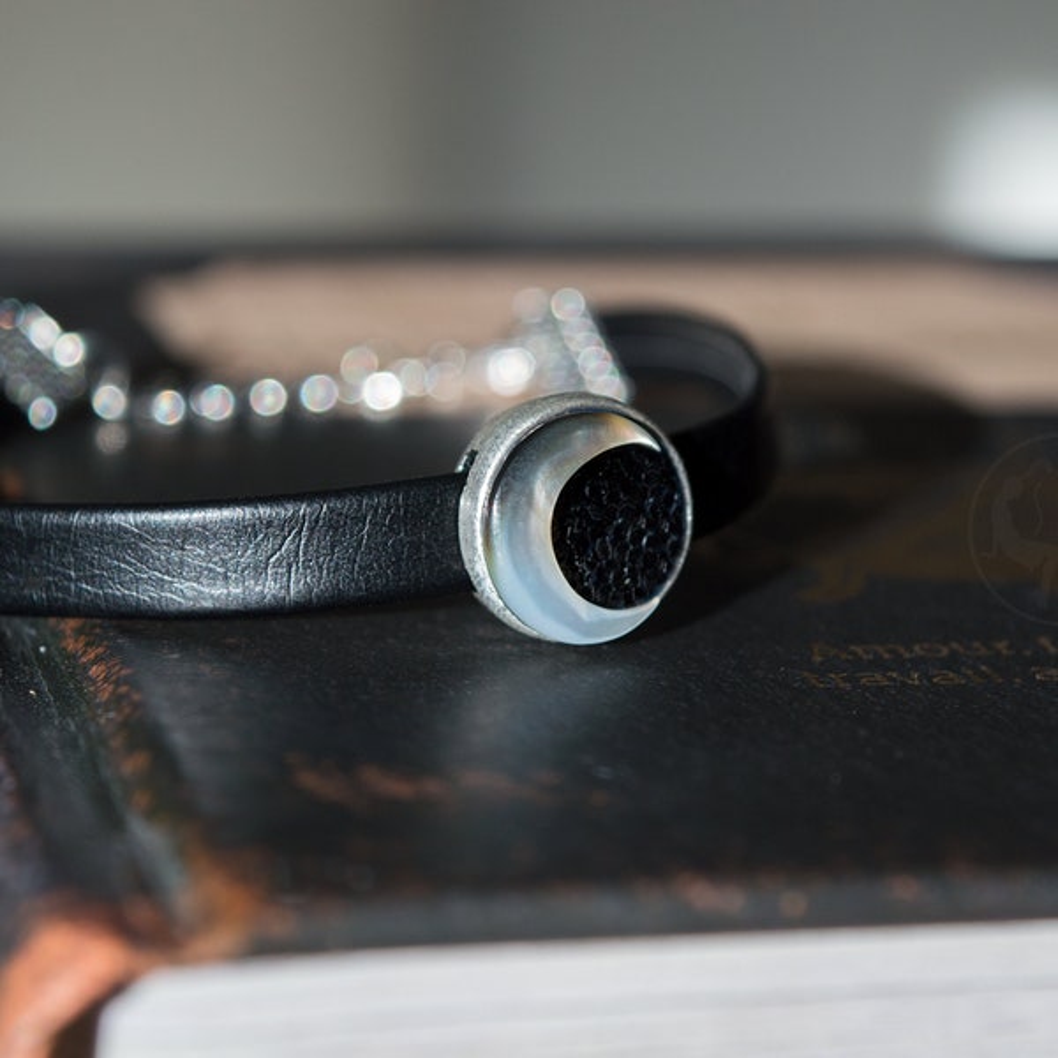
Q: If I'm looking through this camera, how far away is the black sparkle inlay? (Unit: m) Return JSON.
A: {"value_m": 0.189}
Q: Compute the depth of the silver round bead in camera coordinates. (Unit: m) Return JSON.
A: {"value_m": 0.184}
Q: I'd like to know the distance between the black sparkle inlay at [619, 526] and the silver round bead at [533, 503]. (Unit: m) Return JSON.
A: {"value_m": 0.008}
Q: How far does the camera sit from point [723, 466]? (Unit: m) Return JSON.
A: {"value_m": 0.213}
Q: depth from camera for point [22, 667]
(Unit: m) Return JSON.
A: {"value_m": 0.197}
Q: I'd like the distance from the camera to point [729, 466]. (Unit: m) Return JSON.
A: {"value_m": 0.214}
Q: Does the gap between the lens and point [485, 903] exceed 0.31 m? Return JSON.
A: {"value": false}
